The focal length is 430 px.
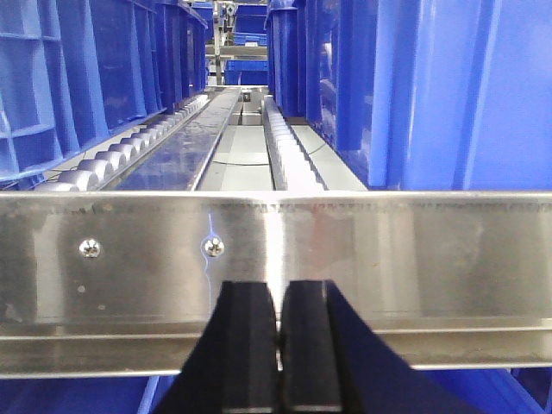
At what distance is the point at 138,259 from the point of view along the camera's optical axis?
0.21m

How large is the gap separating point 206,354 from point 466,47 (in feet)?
0.62

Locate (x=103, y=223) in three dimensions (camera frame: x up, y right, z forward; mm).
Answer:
(-15, -82, 203)

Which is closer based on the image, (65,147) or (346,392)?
(346,392)

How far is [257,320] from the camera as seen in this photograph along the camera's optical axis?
0.297 feet

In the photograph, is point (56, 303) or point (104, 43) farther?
point (104, 43)

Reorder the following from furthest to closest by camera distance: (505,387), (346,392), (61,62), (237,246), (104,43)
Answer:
1. (505,387)
2. (104,43)
3. (61,62)
4. (237,246)
5. (346,392)

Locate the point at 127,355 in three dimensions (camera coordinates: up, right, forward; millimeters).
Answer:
(-86, -77, 223)

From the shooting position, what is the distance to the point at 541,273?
0.21 meters

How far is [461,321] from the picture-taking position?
0.22 meters

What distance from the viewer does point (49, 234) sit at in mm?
201

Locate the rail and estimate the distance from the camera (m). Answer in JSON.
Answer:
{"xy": [431, 260], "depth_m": 0.214}

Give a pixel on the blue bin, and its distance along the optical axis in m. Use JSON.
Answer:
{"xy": [52, 86], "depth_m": 0.285}

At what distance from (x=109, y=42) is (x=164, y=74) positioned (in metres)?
0.24

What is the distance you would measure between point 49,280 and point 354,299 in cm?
14.9

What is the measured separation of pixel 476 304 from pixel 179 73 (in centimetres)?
60.2

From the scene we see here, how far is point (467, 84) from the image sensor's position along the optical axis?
208mm

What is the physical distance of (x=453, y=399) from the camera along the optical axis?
0.211 ft

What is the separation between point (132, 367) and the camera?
0.729 feet
